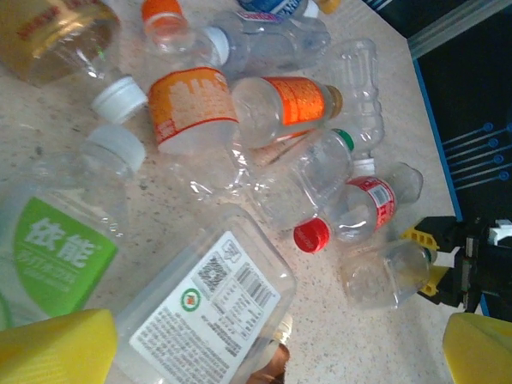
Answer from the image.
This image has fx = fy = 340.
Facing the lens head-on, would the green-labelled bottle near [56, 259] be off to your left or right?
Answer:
right
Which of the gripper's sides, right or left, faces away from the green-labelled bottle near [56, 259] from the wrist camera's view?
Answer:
right
